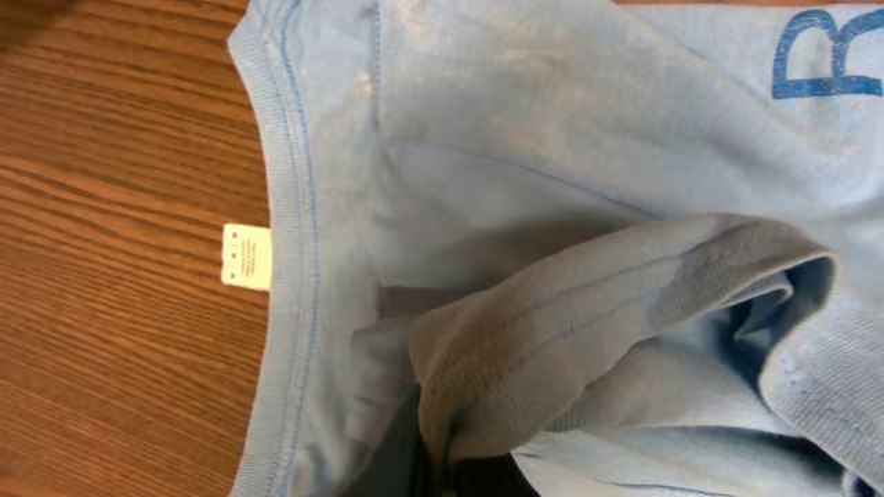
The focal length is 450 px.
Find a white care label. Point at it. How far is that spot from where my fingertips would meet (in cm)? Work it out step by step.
Where the fingertips would meet: pixel (439, 408), depth ~ 9.5 cm
White care label: pixel (246, 253), depth ~ 18.6 cm
Ahead = object depth - fingertip depth = 18.6 - 9.5 = 9.1 cm
Right of the fingertips ~ -8.1 cm
Down from the fingertips ~ -3.2 cm
Distance = sqrt(ahead**2 + right**2 + down**2) = sqrt(9.1**2 + (-8.1)**2 + (-3.2)**2) = 12.6 cm
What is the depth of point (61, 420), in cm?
21.6
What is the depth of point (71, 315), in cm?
20.6
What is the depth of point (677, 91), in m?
0.149
